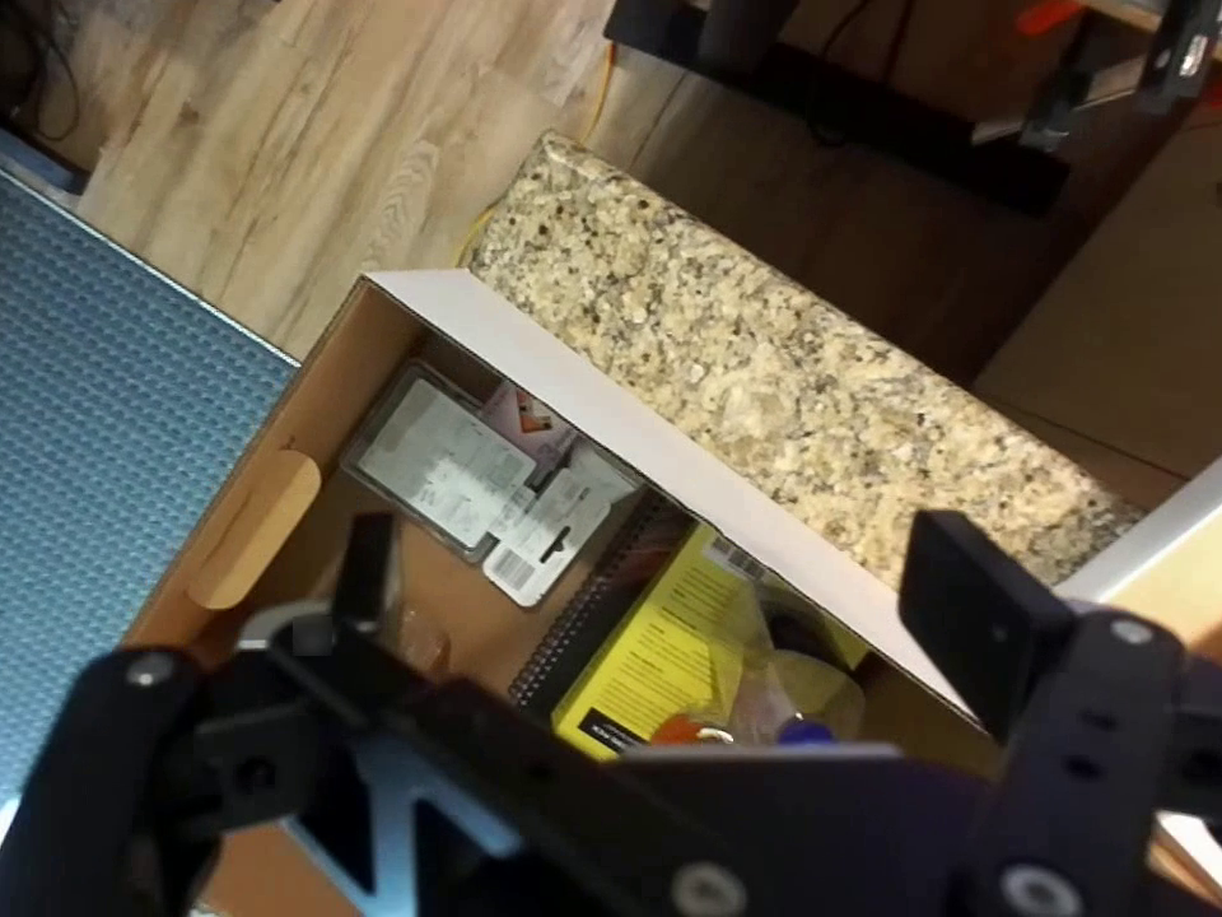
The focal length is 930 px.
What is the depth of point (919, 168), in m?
1.355
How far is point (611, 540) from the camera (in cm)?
65.2
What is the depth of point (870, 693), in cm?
56.0
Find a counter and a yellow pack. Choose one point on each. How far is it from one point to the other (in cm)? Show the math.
Counter: at (786, 371), depth ≈ 63.3 cm
Yellow pack: at (651, 637), depth ≈ 63.8 cm
Difference across the image ≈ 20.3 cm
Depth difference = 63.8 - 63.3 = 0.5 cm
Total distance = sqrt(difference across the image^2 + depth difference^2) = sqrt(20.3^2 + 0.5^2) = 20.3 cm
